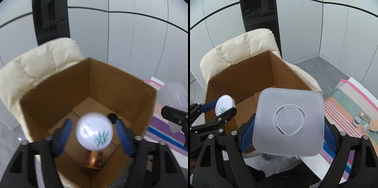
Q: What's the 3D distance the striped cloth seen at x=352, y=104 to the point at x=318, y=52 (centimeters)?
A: 133.7 cm
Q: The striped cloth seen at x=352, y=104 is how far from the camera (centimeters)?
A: 33.9 cm
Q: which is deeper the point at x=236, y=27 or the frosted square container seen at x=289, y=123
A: the point at x=236, y=27
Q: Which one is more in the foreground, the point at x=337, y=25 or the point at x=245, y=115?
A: the point at x=245, y=115
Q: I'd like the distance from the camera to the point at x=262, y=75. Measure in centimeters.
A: 41.6 cm
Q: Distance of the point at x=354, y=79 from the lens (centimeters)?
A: 43.6 cm
